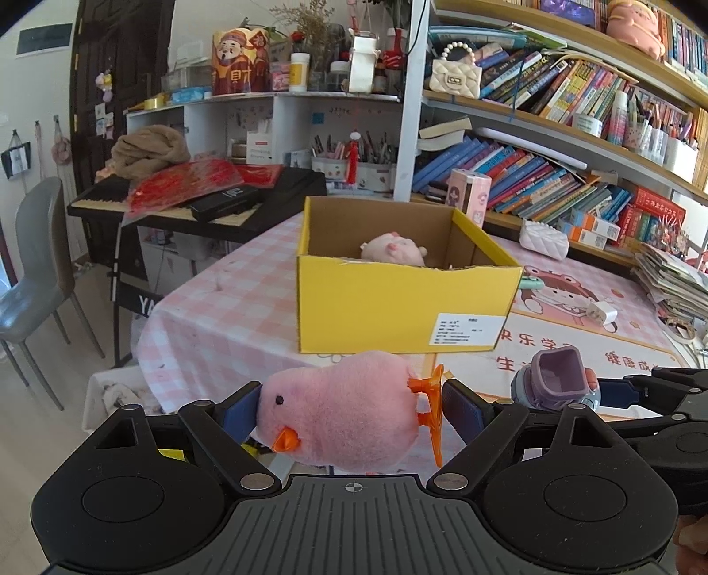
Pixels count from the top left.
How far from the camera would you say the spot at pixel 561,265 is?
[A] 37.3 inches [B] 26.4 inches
[B] 26.4 inches

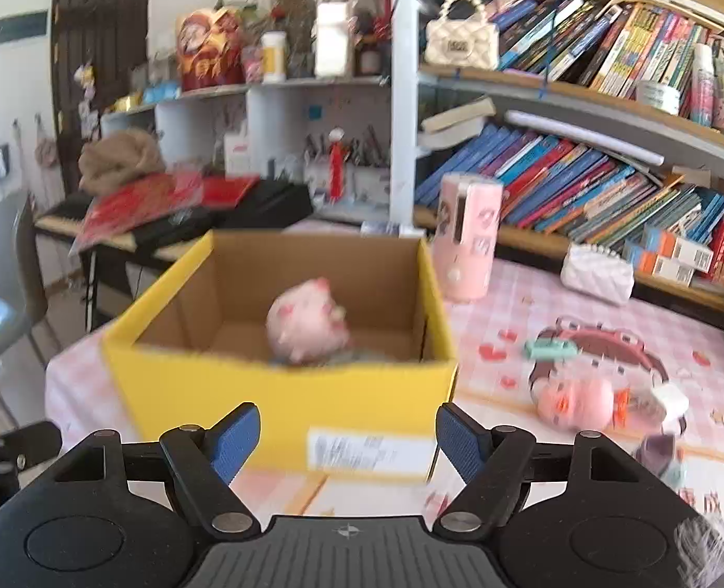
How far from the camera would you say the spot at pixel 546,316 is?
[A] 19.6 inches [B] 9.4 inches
[A] 19.6 inches

